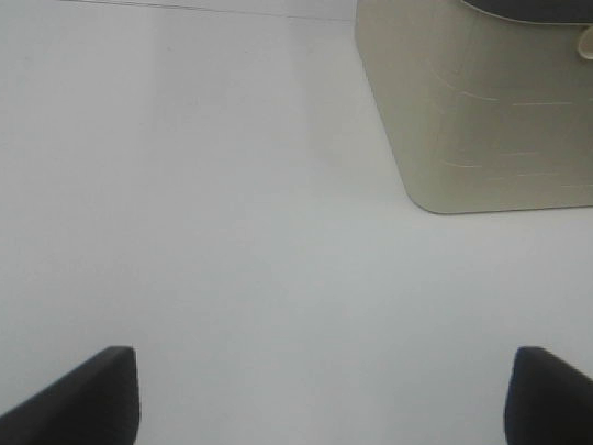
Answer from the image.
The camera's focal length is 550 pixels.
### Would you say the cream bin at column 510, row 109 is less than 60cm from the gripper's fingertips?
Yes

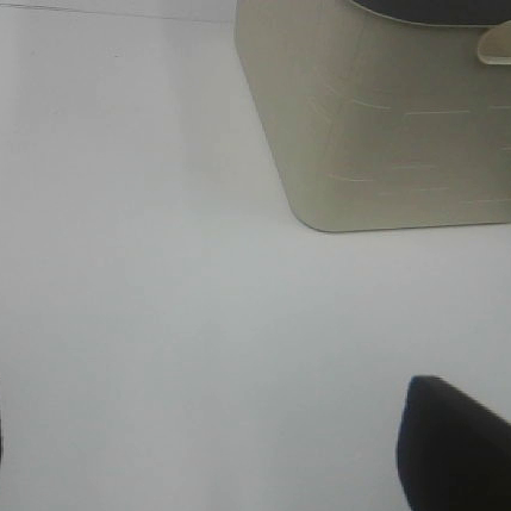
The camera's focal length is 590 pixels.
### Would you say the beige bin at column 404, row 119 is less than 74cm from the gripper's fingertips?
Yes

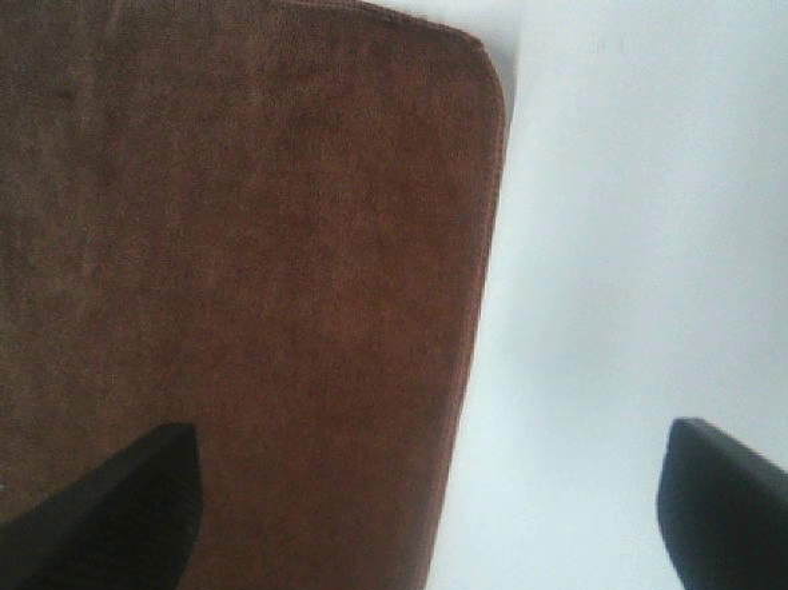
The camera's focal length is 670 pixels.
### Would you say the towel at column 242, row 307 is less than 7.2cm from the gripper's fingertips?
No

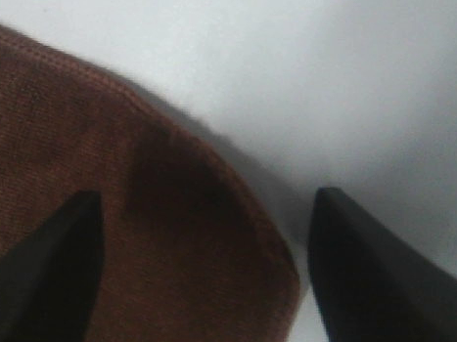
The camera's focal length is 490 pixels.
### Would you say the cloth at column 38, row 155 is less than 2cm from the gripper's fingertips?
No

